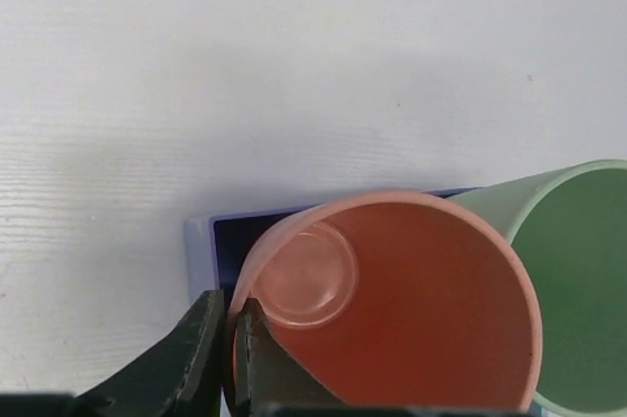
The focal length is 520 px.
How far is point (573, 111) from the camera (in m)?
0.343
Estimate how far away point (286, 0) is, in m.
0.280
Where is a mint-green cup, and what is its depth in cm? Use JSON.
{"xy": [587, 228], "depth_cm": 20.1}
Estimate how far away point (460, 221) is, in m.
0.136
